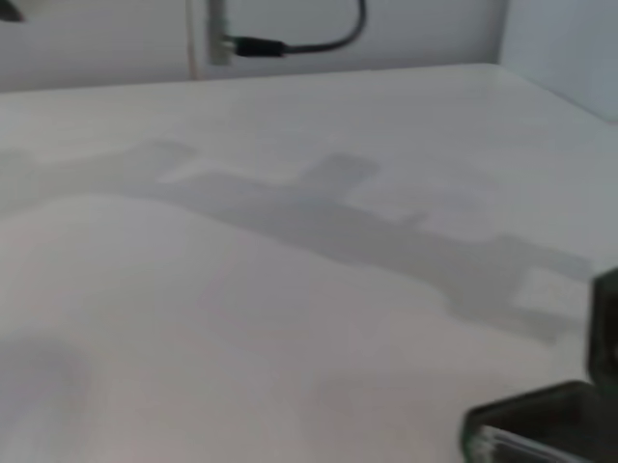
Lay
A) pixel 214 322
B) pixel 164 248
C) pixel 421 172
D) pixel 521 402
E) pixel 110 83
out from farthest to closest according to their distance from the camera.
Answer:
pixel 110 83 → pixel 421 172 → pixel 164 248 → pixel 214 322 → pixel 521 402

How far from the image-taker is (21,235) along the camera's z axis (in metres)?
0.378

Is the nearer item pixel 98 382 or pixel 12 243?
pixel 98 382

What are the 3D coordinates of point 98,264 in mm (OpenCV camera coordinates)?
(-130, 19, 352)

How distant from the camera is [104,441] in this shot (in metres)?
0.244

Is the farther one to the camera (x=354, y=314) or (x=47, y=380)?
(x=354, y=314)

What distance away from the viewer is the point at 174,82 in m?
0.646

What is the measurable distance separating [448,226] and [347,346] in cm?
14.3

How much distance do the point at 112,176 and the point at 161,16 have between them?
241 millimetres

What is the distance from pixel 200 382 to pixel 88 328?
7.4 cm

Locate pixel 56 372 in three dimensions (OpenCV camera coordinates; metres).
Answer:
(-0.122, 0.066, 0.277)

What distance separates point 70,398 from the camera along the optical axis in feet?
0.864

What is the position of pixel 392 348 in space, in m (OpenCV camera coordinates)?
(0.039, 0.059, 0.297)

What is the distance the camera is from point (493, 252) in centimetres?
37.7

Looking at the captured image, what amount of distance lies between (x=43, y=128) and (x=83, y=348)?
0.303 meters

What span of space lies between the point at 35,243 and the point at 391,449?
0.840 feet

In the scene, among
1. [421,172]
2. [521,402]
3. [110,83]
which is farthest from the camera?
[110,83]

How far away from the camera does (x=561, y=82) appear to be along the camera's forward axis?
616 millimetres

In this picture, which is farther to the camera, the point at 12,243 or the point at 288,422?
the point at 12,243

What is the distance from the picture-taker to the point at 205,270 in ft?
1.143

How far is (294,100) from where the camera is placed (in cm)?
60.7

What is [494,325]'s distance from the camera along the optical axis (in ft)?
1.036

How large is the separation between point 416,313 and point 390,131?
0.262 meters
